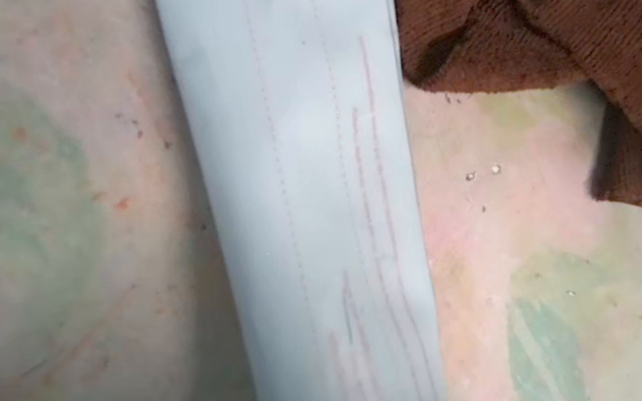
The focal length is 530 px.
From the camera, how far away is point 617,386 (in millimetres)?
145

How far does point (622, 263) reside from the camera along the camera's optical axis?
0.147 m

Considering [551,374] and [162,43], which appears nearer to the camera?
[162,43]

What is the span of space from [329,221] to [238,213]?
0.054ft

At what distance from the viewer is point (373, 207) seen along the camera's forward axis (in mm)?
102

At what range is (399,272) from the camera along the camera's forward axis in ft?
0.336

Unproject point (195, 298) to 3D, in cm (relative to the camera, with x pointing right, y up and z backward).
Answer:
(-2.2, -1.7, -10.1)

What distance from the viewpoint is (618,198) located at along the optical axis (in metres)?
0.141

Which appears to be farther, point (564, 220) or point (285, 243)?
point (564, 220)

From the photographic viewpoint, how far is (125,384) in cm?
9.7

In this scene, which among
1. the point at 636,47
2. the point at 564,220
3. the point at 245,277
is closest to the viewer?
the point at 245,277

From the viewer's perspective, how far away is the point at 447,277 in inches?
4.82

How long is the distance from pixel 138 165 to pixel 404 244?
0.168 feet

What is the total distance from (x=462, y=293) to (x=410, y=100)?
0.147ft

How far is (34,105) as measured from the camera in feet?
0.304

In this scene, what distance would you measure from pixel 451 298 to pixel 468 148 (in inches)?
1.34

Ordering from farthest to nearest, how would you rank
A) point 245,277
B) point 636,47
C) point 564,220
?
1. point 564,220
2. point 636,47
3. point 245,277

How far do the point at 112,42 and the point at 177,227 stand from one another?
0.107ft

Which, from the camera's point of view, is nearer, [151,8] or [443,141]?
[151,8]

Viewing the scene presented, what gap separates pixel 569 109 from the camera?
139mm

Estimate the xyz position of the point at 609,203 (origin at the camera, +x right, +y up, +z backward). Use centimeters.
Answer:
(8.5, -0.1, -14.5)

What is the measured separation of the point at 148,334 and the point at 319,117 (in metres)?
0.047

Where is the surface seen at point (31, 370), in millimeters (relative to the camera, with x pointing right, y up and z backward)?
(-46, -25, -92)
